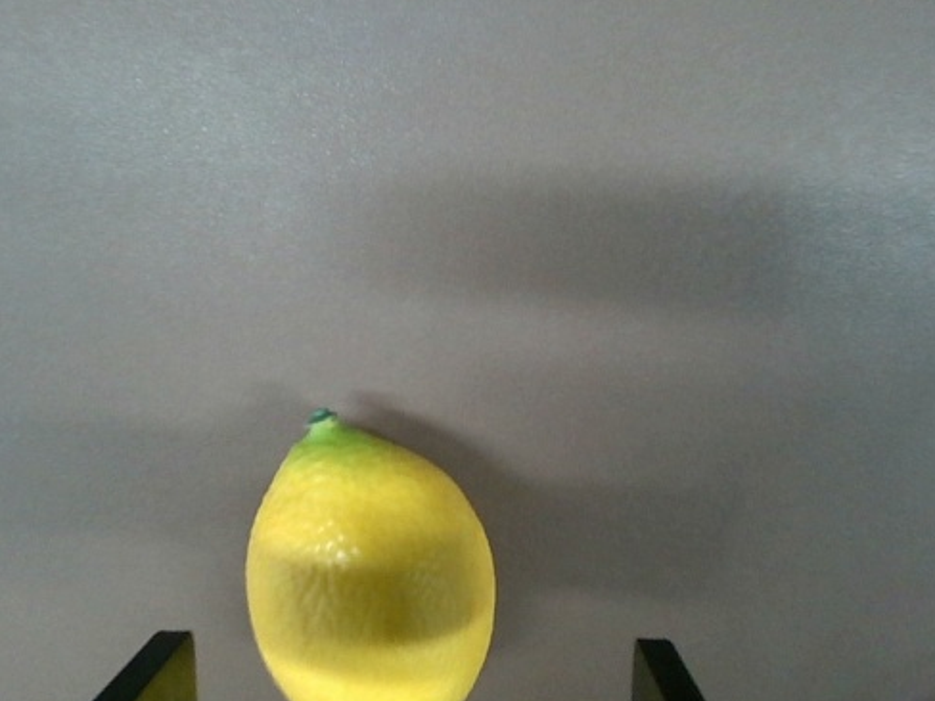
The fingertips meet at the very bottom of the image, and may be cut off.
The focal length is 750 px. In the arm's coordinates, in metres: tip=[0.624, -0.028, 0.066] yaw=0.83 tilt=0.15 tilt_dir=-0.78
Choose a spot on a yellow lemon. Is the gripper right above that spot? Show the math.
Yellow lemon: pixel (368, 548)
Going straight down, the gripper lands at: (418, 647)
Gap right in the picture: about -0.011 m
Gap up in the picture: about 0.025 m
Picture right, in the arm's axes = (cos(yaw), sin(yaw)) = (cos(0.83), sin(0.83)) = (0.675, 0.738)
Picture up, in the arm's axes = (-sin(yaw), cos(yaw)) = (-0.738, 0.675)
Move = gap right * picture right + gap up * picture up = -0.011 * (0.675, 0.738) + 0.025 * (-0.738, 0.675) = (-0.026, 0.009) m
New position = tip + move = (0.624, -0.028) + (-0.026, 0.009) = (0.598, -0.019) m
Length of the move = sqrt((-0.026)^2 + 0.009^2) = 0.028 m
Lined up (within 0.02 m)? 0.028 >= 0.02, so no
